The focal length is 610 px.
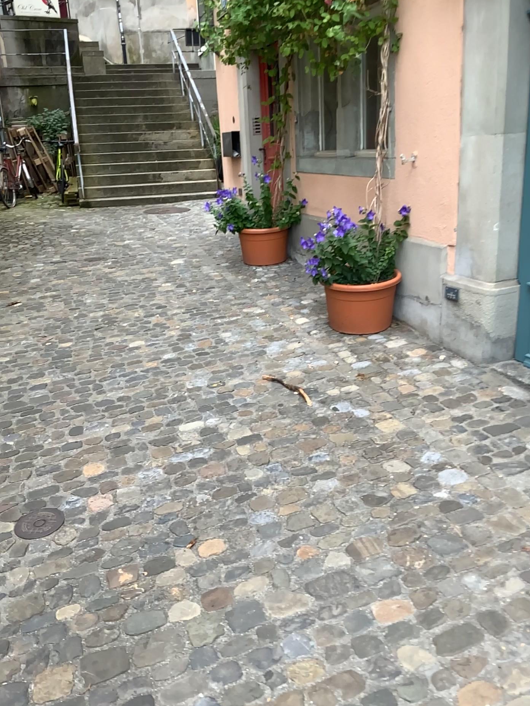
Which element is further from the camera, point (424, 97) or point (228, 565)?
point (424, 97)

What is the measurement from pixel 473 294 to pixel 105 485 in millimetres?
2252

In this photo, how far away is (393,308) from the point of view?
4260mm

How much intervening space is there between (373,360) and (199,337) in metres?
1.21

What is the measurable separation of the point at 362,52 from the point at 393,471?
2.75 m

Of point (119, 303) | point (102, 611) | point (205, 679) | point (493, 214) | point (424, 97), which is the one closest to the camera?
point (205, 679)

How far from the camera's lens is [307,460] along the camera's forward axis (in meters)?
2.73

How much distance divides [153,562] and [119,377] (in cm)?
164

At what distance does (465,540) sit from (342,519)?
447 mm

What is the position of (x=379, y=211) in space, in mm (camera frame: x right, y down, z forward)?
(779, -962, 4125)

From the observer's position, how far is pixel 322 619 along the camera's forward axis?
74.7 inches

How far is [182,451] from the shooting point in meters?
2.84

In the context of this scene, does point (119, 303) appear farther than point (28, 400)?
Yes

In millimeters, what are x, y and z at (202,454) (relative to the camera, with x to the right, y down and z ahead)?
(-290, 469, 2815)

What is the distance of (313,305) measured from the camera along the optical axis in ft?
15.1

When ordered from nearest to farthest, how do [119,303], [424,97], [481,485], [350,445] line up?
1. [481,485]
2. [350,445]
3. [424,97]
4. [119,303]

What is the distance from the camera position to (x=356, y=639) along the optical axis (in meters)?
1.82

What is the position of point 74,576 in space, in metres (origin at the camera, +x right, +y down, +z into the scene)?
(-0.66, 0.78, 2.12)

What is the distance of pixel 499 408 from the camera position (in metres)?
3.03

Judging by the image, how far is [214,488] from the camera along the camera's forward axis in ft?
8.41

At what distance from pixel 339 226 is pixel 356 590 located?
254 cm

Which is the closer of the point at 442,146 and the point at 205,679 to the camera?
the point at 205,679

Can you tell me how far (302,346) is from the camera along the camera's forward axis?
3925mm
